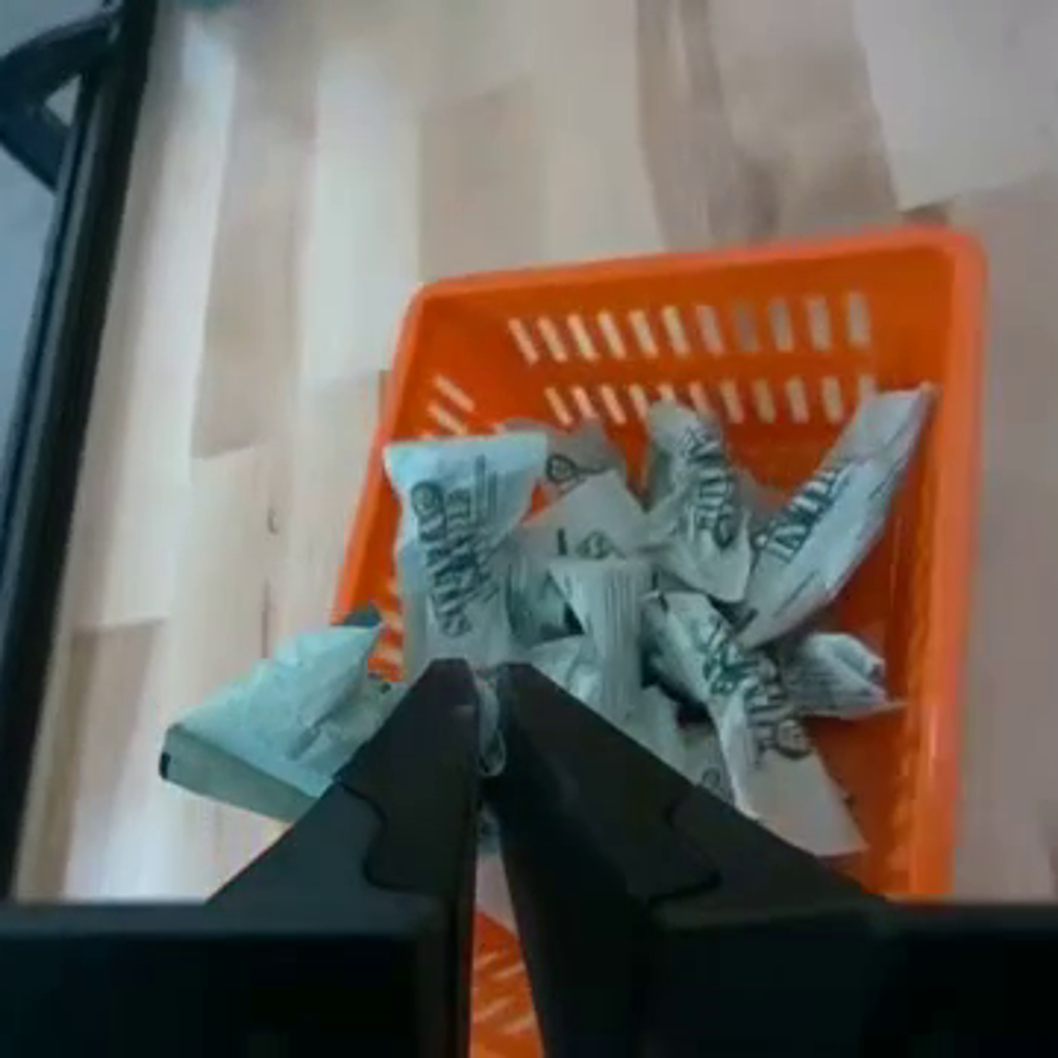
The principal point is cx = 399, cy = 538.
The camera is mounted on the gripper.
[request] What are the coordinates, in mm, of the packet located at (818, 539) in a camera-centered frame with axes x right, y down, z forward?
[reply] (81, 0, 184)
